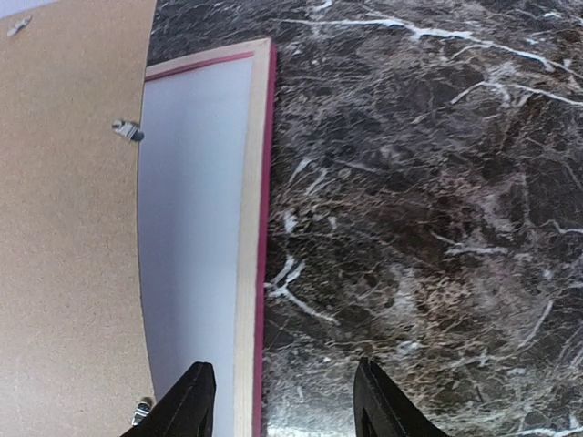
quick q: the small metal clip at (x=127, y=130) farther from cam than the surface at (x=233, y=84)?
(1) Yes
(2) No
2
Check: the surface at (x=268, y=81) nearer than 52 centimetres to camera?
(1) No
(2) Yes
2
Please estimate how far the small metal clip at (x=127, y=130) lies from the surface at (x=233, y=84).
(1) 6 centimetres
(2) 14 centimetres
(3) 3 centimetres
2
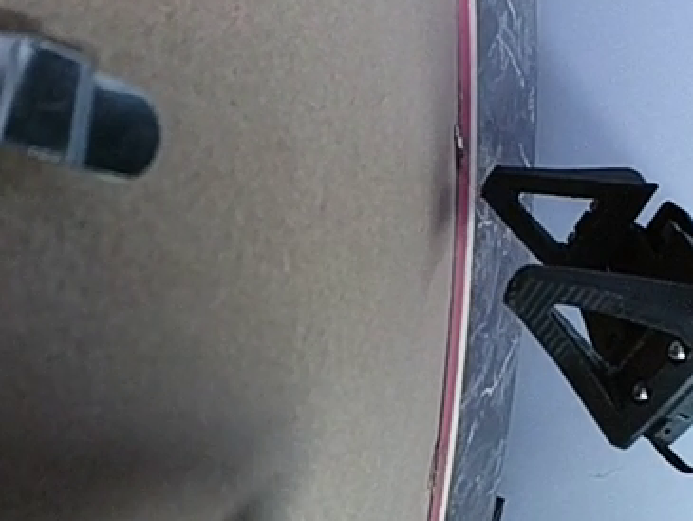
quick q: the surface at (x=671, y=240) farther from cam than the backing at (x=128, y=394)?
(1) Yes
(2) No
1
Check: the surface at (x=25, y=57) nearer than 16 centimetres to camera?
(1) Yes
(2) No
1
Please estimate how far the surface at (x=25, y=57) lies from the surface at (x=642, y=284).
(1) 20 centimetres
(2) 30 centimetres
1
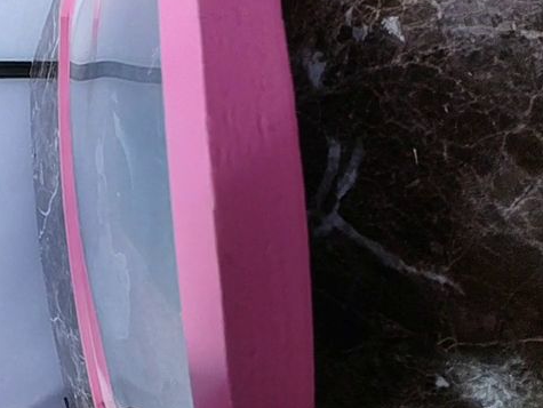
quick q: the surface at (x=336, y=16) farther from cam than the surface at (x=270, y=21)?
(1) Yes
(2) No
1
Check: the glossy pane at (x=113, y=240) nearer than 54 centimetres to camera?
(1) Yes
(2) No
1
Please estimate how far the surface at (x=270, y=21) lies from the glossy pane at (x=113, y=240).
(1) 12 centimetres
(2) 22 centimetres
2
